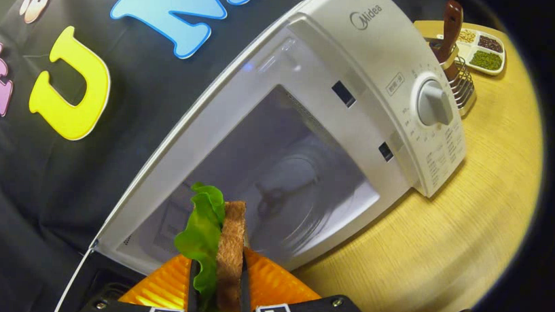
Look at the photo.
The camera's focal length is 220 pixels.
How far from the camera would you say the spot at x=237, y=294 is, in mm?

94 millimetres

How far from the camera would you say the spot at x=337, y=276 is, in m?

0.216 metres

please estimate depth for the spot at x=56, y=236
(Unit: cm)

45.5 centimetres

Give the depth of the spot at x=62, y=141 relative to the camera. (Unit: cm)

39.8 centimetres

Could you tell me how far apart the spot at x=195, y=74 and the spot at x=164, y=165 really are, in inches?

15.0 inches

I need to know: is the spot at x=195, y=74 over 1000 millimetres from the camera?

No

